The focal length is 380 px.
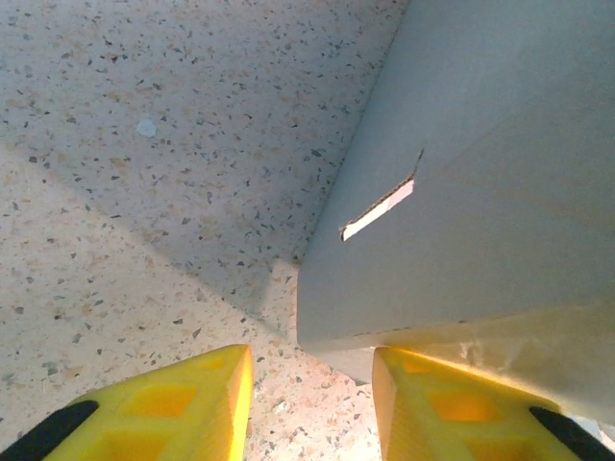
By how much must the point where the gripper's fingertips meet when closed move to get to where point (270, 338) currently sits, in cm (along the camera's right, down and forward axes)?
(-1.5, 0.7, 5.0)

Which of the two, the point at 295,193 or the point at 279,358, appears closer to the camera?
the point at 279,358

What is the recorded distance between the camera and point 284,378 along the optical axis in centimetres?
14.1

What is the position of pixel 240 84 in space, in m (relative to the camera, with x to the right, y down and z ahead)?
(-0.030, -0.066, 0.169)

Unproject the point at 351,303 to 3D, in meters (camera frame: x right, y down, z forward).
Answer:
(0.012, 0.020, 0.102)

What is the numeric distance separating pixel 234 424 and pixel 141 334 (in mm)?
65

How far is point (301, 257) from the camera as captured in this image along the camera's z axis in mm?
158

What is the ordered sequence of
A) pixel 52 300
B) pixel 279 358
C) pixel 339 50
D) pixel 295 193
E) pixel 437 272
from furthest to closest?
pixel 339 50, pixel 295 193, pixel 279 358, pixel 52 300, pixel 437 272

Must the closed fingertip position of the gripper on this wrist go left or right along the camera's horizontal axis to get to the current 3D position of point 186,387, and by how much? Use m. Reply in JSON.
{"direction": "left", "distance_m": 0.024}

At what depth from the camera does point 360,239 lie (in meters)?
0.113

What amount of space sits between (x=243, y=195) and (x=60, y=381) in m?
0.089

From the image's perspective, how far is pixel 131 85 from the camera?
0.149 meters

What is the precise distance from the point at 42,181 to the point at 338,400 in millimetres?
135

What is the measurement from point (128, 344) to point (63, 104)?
0.092 meters

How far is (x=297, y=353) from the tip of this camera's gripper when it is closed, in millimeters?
55

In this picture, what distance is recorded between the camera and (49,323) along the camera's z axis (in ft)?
0.388

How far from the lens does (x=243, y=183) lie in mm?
157

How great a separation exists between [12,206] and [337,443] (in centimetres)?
14.3

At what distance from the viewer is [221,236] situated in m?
0.147

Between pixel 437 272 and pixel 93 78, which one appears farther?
pixel 93 78

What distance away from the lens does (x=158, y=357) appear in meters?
0.127

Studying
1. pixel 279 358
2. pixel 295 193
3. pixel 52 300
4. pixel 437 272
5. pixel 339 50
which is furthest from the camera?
pixel 339 50

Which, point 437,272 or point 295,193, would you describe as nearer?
point 437,272

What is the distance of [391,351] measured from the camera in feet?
0.279

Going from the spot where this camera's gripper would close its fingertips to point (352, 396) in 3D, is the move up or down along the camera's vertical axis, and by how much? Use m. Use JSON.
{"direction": "down", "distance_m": 0.032}

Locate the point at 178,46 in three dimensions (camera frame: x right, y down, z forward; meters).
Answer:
(-0.056, -0.080, 0.162)

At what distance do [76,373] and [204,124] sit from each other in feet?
0.337
